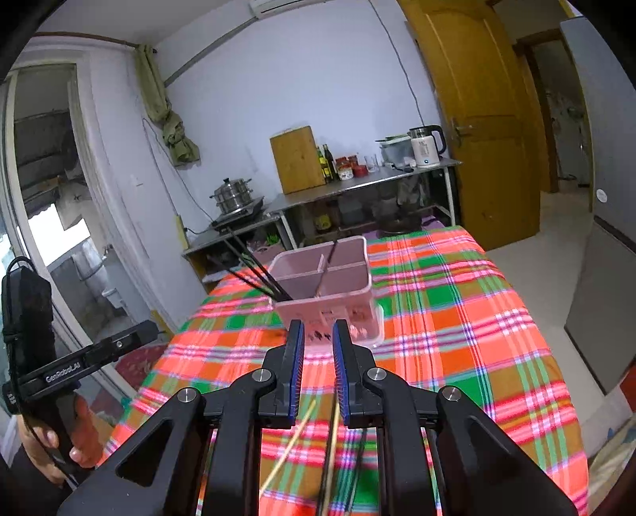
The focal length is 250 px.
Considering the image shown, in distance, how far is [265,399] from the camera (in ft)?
0.23

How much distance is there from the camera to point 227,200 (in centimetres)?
148.3

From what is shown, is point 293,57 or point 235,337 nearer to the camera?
point 235,337

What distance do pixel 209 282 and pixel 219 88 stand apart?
1.49 meters

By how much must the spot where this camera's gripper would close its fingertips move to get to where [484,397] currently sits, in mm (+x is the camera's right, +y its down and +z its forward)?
(195, 117, 75)

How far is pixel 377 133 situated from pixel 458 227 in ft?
4.13

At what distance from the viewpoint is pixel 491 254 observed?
146.4 cm

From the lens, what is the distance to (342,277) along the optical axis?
1.148 ft

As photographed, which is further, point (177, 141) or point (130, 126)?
point (177, 141)

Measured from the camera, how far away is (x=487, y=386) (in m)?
0.21

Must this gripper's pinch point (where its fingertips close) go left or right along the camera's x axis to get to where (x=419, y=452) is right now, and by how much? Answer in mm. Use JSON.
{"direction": "right", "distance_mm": 25}

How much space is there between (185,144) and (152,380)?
5.741 ft

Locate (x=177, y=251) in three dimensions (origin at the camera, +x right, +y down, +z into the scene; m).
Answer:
(-0.925, -0.097, 1.437)

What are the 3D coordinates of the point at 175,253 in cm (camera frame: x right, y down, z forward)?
(-93.0, -8.4, 142.9)

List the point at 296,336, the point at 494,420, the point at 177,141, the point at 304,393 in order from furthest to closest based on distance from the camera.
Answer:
the point at 177,141
the point at 304,393
the point at 494,420
the point at 296,336

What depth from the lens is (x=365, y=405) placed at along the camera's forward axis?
0.07m

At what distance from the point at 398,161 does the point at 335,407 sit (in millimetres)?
1531

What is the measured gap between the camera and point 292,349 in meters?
0.09

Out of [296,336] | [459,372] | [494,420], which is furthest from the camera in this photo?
[459,372]

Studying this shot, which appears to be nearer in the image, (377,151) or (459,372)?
(459,372)

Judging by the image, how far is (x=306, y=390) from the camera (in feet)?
1.04

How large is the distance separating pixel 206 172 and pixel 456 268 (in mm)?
1875

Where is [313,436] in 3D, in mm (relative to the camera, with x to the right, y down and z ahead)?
(-3, 211, 250)

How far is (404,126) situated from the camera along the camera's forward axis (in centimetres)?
146.9

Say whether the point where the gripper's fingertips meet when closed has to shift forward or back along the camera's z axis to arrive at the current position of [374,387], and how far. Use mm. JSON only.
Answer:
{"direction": "back", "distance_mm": 56}

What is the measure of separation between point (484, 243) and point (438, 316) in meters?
1.55

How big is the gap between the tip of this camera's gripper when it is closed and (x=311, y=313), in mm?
211
